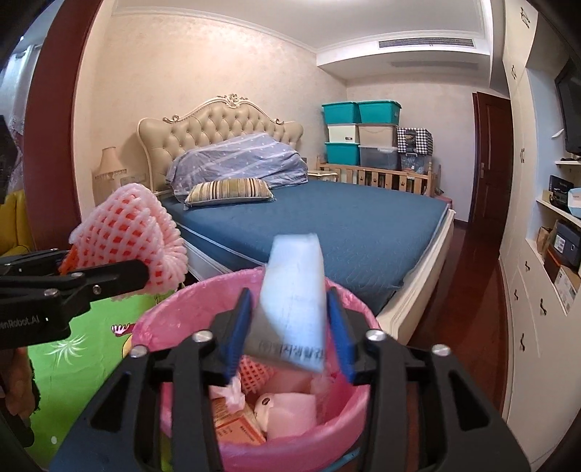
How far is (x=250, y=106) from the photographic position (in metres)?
2.24

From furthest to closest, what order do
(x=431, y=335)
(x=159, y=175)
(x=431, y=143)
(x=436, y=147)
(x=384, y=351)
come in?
1. (x=436, y=147)
2. (x=431, y=143)
3. (x=159, y=175)
4. (x=431, y=335)
5. (x=384, y=351)

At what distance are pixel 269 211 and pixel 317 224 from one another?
31.0 cm

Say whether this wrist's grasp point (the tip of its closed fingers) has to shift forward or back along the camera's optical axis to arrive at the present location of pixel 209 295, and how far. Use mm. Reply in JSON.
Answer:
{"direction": "forward", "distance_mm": 135}

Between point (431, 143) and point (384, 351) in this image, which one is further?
point (431, 143)

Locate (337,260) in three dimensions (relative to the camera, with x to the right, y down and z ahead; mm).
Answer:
(142, 63, 652)

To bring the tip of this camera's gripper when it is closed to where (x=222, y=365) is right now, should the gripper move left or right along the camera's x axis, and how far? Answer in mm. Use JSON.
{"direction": "left", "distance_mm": 24}

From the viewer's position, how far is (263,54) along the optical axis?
220.9 centimetres

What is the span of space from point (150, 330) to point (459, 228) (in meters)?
3.80

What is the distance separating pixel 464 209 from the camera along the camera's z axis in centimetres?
273.2

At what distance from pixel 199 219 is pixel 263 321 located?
113.7cm

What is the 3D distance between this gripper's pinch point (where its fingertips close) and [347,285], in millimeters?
470

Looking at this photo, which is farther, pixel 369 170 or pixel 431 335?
pixel 369 170

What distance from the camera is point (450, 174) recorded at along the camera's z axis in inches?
108.65

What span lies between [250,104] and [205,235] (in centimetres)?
194.8

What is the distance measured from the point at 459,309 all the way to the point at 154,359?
176.6 cm

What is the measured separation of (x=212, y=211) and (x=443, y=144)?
349.2 centimetres

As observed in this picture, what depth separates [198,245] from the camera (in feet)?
3.80

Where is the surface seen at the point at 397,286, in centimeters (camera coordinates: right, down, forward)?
(30.3, 13.3, 56.9)

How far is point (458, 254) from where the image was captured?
6.474ft

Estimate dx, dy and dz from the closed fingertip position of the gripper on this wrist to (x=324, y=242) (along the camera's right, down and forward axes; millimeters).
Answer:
(118, -24, 644)

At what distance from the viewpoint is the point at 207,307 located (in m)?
0.26

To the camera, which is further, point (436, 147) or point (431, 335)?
point (436, 147)

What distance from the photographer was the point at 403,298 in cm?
57.8

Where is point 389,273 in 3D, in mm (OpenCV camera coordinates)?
(284, 98, 588)

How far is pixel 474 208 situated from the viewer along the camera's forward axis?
7.997ft

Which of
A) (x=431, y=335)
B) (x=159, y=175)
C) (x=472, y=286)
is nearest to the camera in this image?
(x=431, y=335)
